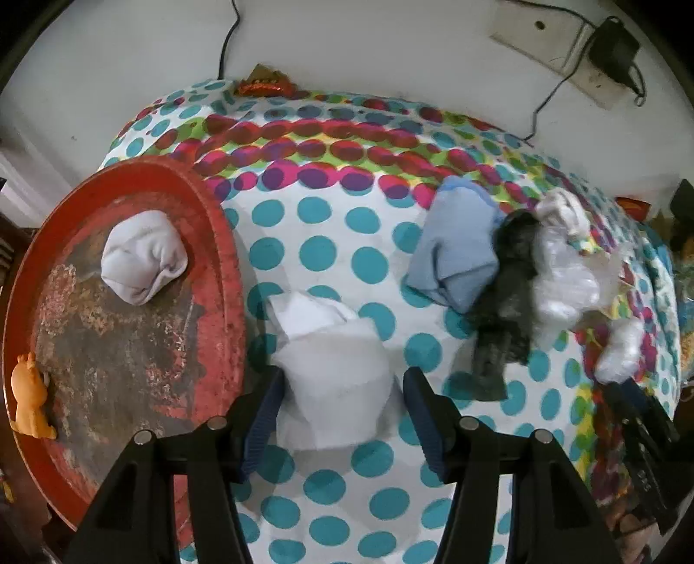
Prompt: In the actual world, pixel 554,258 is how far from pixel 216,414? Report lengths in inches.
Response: 9

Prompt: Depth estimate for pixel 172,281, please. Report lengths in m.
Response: 0.16

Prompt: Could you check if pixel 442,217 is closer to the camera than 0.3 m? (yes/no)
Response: Yes

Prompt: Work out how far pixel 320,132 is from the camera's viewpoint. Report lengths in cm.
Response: 21

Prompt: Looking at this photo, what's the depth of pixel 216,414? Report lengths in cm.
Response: 14

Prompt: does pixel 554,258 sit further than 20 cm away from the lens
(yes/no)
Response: No

